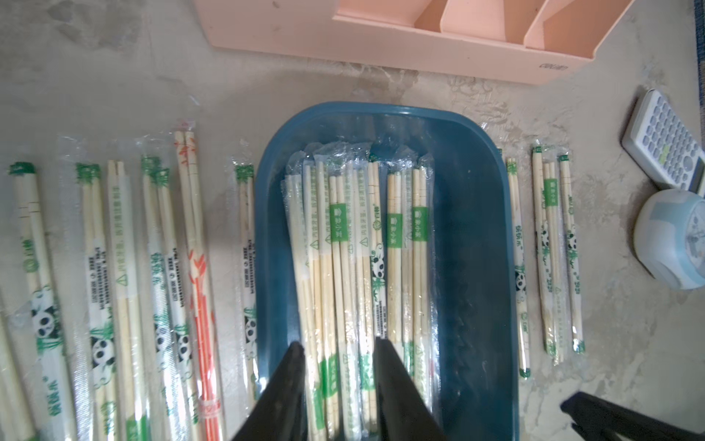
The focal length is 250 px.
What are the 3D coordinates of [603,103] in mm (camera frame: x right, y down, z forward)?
(292, -116, 276)

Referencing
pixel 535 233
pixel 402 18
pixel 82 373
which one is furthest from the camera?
pixel 535 233

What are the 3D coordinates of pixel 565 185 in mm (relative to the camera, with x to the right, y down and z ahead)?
(229, -28, 254)

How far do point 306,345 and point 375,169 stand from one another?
0.434ft

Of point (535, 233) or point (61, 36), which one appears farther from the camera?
point (535, 233)

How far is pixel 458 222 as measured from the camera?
0.198m

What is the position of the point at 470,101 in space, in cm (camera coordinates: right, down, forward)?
(11.8, -9.8, 22.8)

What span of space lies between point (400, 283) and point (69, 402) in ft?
0.727

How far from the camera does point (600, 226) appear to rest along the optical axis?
0.272 meters

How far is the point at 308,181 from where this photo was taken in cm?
18.2

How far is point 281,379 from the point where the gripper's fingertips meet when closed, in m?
0.029

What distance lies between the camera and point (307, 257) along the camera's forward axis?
0.572 ft

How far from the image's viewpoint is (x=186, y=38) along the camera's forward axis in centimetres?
17.2

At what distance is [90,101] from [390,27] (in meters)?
0.198

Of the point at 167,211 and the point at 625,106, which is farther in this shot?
the point at 625,106

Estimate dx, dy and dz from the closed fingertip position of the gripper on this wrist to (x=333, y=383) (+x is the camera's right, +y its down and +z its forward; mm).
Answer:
(-7, 65, 85)

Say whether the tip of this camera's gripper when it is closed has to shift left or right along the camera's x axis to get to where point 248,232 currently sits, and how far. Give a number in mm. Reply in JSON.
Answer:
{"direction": "left", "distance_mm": 69}

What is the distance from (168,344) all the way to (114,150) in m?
0.123

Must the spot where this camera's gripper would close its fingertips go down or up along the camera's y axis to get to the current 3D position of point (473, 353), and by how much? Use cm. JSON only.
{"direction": "down", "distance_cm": 4.7}

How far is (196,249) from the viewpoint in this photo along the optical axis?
6.61 inches

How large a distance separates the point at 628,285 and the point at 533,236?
0.160m

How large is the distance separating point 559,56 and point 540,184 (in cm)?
10.4

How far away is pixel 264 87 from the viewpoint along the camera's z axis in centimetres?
18.5

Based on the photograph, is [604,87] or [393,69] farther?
[604,87]

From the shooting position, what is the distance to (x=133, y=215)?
160 mm

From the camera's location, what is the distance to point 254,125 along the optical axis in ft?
0.599

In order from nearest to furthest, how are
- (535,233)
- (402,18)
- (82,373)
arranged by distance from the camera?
(82,373), (402,18), (535,233)
